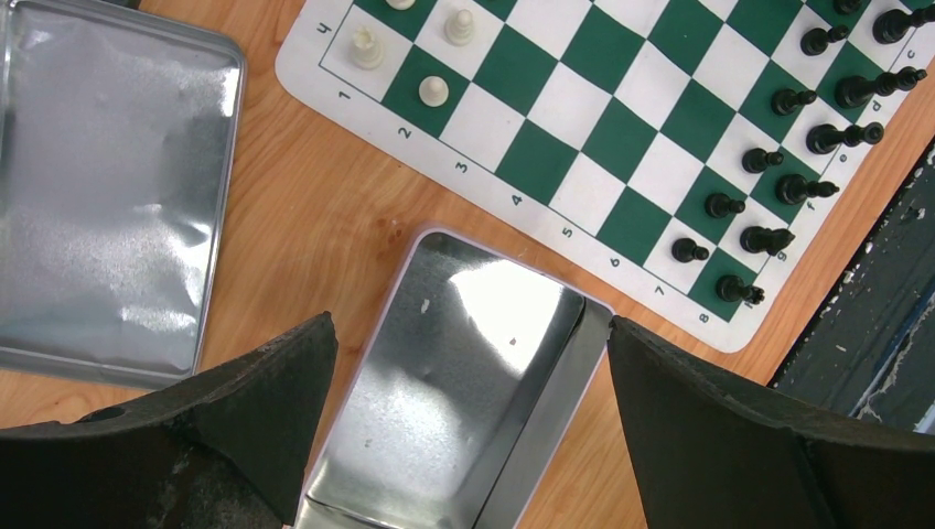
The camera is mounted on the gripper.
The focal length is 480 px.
State whether the tin tray at column 121, row 87 appears left or right of the gripper.
a. right
b. left
b
After a 200 mm push forward along its pointing axis, is the end effector still shy of the tin tray at column 121, row 87?
a. No
b. Yes
a
What is the depth value of the board at column 599, row 121?
a. 454 mm
b. 740 mm
c. 171 mm
d. 279 mm
d
